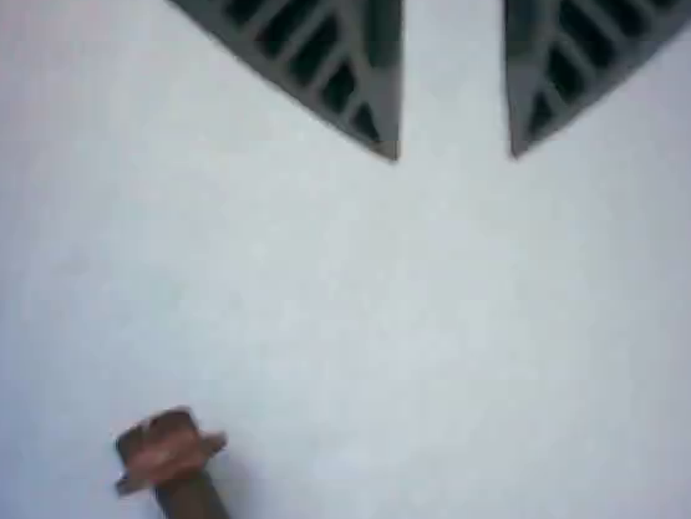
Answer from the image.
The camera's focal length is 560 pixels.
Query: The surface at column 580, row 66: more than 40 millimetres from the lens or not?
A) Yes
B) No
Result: A
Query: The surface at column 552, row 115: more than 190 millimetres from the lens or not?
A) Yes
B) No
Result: B
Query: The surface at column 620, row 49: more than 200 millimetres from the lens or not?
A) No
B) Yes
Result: A
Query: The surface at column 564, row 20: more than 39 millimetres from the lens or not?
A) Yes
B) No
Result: A
